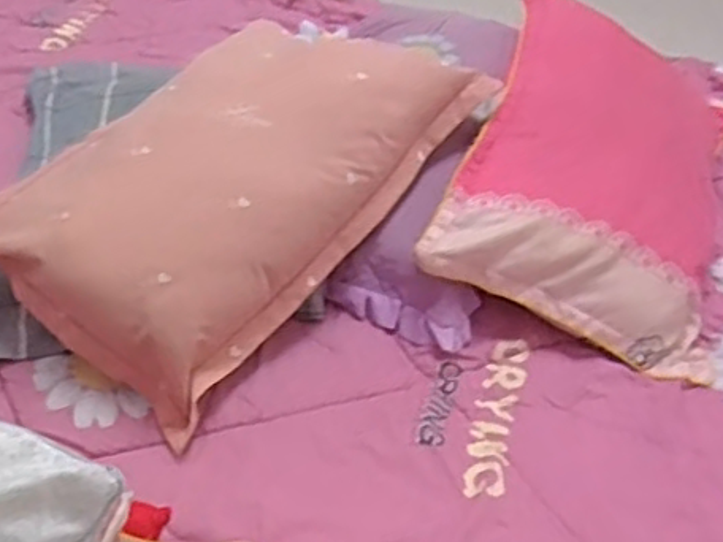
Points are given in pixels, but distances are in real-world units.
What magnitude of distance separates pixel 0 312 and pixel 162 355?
0.911 ft

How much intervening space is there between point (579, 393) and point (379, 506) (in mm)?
300

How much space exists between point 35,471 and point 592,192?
81.4cm

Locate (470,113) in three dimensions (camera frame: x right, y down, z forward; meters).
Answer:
(0.149, -0.218, 1.240)

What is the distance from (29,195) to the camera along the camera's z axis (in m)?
1.099

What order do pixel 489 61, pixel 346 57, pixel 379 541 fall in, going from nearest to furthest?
pixel 379 541 < pixel 346 57 < pixel 489 61

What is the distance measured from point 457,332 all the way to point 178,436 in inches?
14.92

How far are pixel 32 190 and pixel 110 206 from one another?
0.166m

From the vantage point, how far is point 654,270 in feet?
3.715

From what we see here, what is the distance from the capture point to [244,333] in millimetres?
1050

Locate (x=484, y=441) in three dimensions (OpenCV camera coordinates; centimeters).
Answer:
(14.3, 20.0, 103.9)

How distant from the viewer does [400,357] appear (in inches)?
44.21

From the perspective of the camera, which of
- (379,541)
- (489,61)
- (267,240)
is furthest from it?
(489,61)

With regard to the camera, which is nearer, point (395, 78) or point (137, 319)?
point (137, 319)

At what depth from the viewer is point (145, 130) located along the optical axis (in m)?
1.108

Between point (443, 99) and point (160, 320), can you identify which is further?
point (443, 99)

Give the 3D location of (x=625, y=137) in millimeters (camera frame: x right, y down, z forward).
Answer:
(365, -185, 1263)

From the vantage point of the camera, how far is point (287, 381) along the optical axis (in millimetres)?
1084

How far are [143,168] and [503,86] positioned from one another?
21.20 inches

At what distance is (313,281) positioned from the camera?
1.094 metres

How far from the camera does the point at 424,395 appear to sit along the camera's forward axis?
1085 mm

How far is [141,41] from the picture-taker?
1.635 meters

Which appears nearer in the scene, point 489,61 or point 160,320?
point 160,320
